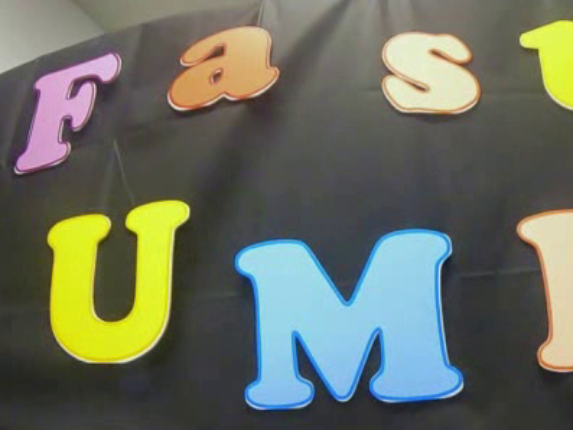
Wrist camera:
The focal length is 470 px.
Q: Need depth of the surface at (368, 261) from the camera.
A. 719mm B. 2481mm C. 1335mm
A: A.
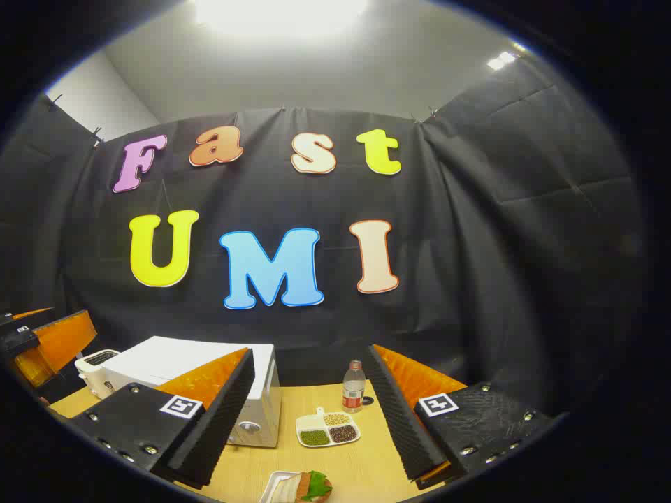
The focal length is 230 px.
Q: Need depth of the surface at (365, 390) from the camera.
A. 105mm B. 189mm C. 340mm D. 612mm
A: D.
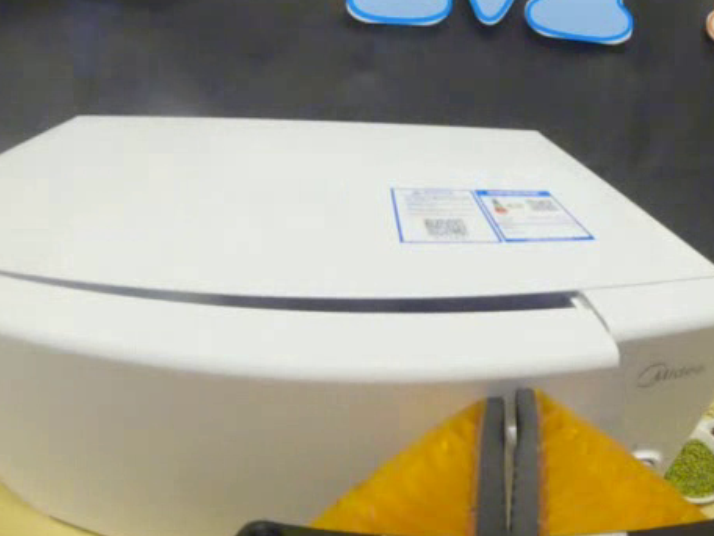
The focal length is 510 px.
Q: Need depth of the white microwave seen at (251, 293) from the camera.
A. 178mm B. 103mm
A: A.
